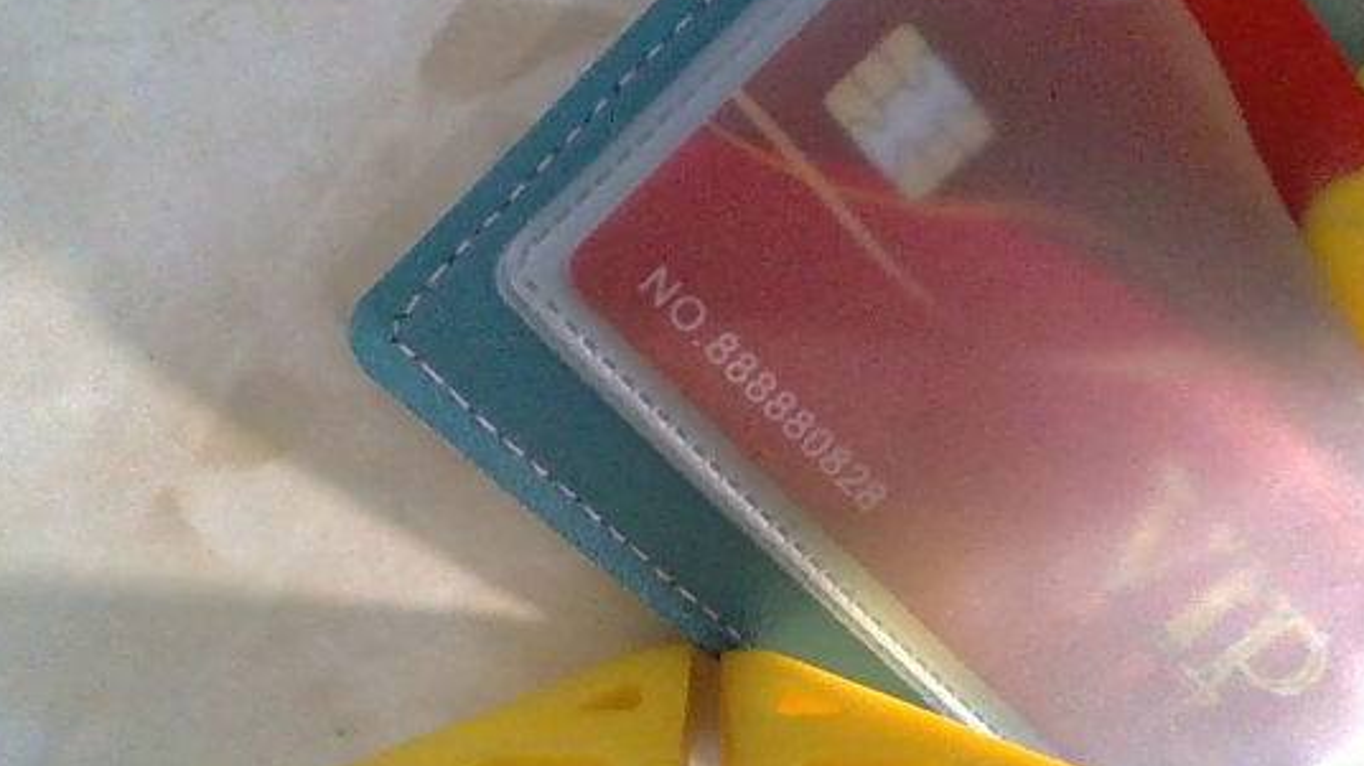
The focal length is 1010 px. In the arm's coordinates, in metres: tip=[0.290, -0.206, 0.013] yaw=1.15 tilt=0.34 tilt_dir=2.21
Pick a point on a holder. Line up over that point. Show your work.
Holder: at (543, 454)
Going straight down, the gripper lands at: (709, 692)
Offset right in the image ≈ -0.015 m
Offset up in the image ≈ 0.025 m
Image right, in the arm's axes = (cos(yaw), sin(yaw)) = (cos(1.15), sin(1.15)) = (0.408, 0.913)
Image up, in the arm's axes = (-sin(yaw), cos(yaw)) = (-0.913, 0.408)
Move = offset right × image right + offset up × image up = -0.015 × (0.408, 0.913) + 0.025 × (-0.913, 0.408) = (-0.029, -0.003) m
New position = tip + move = (0.290, -0.206) + (-0.029, -0.003) = (0.261, -0.209) m
Length of the move = √((-0.029)² + (-0.003)²) = 0.029 m
Already lined up (within 0.02 m)? 0.029 ≥ 0.02, so no
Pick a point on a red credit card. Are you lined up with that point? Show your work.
Red credit card: at (925, 377)
Going straight down, the gripper lands at: (709, 692)
Offset right in the image ≈ 0.017 m
Offset up in the image ≈ 0.032 m
Image right, in the arm's axes = (cos(yaw), sin(yaw)) = (cos(1.15), sin(1.15)) = (0.408, 0.913)
Image up, in the arm's axes = (-sin(yaw), cos(yaw)) = (-0.913, 0.408)
Move = offset right × image right + offset up × image up = 0.017 × (0.408, 0.913) + 0.032 × (-0.913, 0.408) = (-0.022, 0.029) m
New position = tip + move = (0.290, -0.206) + (-0.022, 0.029) = (0.268, -0.177) m
Length of the move = √((-0.022)² + 0.029²) = 0.036 m
Lined up (within 0.02 m)? 0.036 ≥ 0.02, so no
